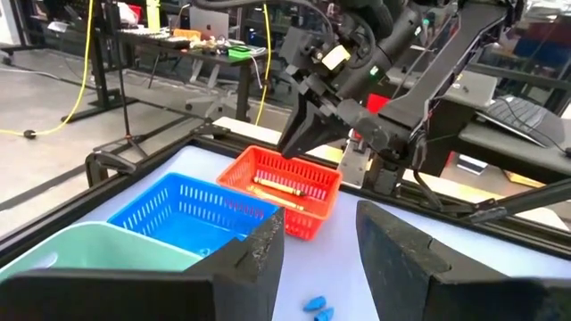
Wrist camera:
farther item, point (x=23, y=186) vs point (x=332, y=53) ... Point (x=23, y=186).
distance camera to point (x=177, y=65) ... 335.7 cm.
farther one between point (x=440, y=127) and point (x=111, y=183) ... Point (x=440, y=127).
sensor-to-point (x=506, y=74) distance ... 290.2 cm.
